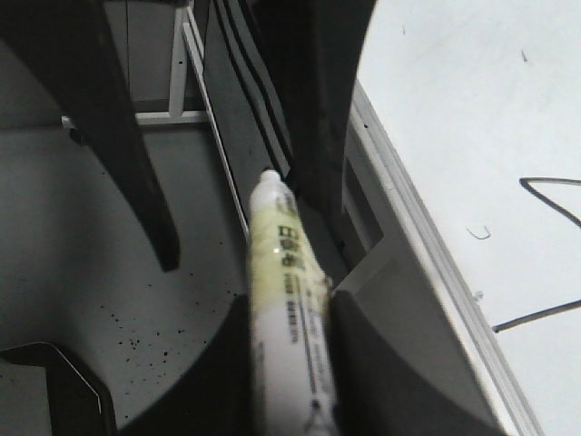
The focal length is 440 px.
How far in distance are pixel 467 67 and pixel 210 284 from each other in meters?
0.985

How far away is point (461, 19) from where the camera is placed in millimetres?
316

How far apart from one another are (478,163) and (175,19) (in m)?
0.871

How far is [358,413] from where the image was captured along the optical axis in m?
0.077

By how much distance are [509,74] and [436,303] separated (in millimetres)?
154

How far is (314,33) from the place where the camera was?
11.4 cm

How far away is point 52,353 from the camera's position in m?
0.862

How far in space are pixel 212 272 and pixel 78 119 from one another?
1.126 m

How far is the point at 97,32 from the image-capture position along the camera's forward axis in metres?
0.093

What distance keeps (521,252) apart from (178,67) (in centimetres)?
101.6

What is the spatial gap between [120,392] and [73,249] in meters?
0.386

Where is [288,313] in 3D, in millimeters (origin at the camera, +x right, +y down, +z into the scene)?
(-1, 21, 90)

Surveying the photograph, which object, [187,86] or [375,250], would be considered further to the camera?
[187,86]

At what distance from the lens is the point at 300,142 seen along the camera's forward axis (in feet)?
0.448

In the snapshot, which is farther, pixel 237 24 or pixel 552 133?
pixel 237 24

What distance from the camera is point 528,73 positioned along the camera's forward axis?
0.284 m

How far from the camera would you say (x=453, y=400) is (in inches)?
2.71

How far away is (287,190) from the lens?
0.139m

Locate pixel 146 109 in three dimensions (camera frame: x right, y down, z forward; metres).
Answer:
(-0.410, -0.275, 1.238)

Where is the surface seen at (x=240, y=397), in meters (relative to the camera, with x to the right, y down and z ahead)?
(-0.010, 0.034, 0.080)

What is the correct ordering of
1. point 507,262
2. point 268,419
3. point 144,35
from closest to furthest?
point 268,419 → point 507,262 → point 144,35

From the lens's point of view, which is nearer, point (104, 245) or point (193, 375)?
point (193, 375)

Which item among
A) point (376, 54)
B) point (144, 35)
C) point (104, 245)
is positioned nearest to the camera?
point (376, 54)
